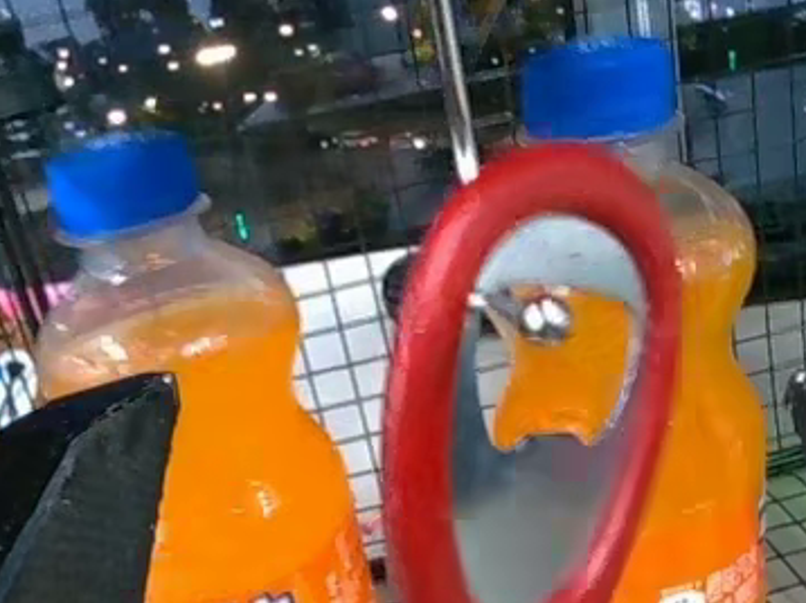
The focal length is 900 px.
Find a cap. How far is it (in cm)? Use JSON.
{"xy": [611, 88], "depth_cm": 17.1}
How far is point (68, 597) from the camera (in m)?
0.07
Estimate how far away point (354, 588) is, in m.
0.23
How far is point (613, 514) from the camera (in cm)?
9.4
